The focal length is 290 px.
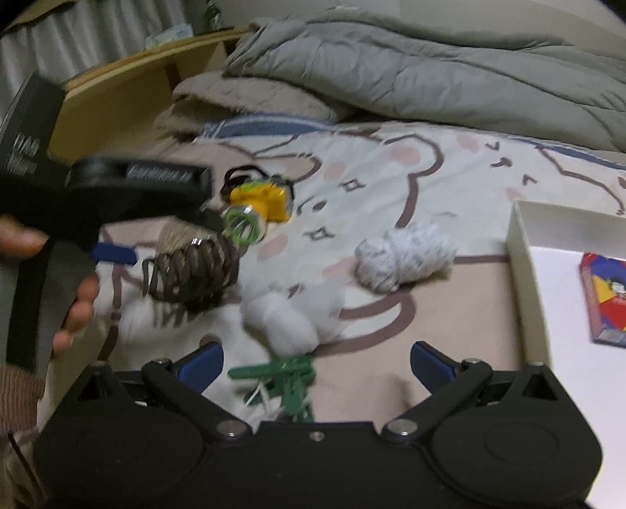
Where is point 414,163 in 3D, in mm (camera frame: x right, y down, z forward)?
(129, -147, 362)

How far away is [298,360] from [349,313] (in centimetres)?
6.3

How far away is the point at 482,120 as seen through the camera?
0.477m

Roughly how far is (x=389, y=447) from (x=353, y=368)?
0.451 feet

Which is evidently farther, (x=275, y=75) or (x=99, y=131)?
(x=99, y=131)

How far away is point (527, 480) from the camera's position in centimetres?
3.2

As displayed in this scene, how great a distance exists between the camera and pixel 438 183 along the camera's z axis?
32.8 centimetres

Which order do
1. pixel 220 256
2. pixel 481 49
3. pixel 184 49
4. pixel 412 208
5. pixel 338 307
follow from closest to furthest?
pixel 338 307, pixel 220 256, pixel 412 208, pixel 481 49, pixel 184 49

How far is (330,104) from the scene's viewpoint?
601mm

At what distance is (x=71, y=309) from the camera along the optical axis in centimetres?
12.0

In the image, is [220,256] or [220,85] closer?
[220,256]

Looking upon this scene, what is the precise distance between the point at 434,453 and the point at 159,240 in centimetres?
37.2

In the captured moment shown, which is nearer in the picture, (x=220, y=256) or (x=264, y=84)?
(x=220, y=256)

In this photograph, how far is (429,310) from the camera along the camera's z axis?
0.208 metres

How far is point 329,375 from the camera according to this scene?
18.3 cm

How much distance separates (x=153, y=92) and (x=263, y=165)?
77.6 centimetres

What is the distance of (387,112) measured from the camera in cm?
56.7

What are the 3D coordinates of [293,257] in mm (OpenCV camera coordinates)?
(-26, -14, 284)

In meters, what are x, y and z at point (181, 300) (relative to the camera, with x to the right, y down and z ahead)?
(-0.122, 0.025, 0.237)

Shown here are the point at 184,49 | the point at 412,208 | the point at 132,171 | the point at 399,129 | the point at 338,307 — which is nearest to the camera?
the point at 132,171

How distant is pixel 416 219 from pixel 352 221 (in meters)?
0.069

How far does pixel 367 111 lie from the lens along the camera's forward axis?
63.8 centimetres

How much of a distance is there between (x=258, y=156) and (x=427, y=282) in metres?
0.385
